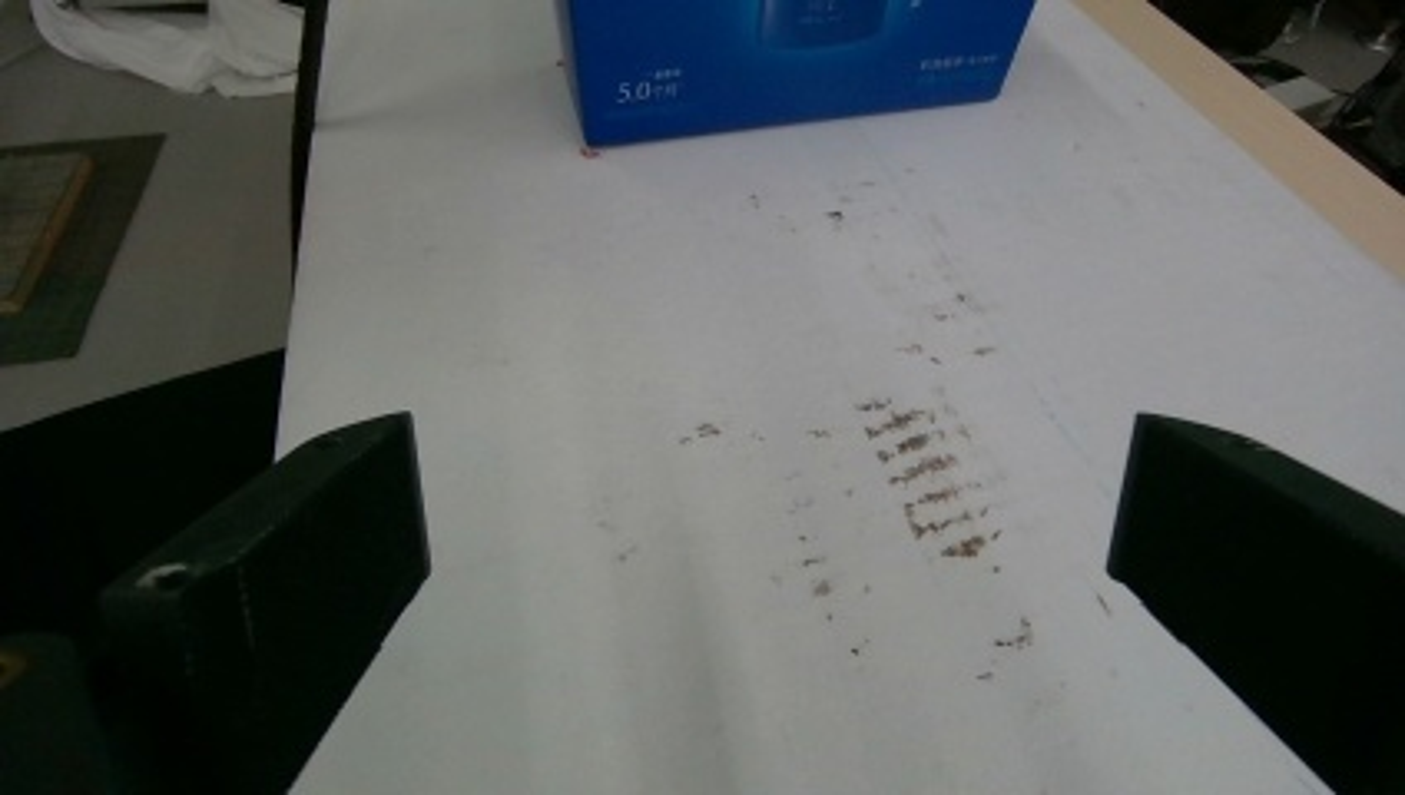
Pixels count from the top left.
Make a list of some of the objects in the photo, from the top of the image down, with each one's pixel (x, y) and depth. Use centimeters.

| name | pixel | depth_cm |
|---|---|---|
| white plastic bag | [240, 48] | 154.6 |
| blue box | [637, 71] | 35.7 |
| dark green mat | [54, 322] | 118.2 |

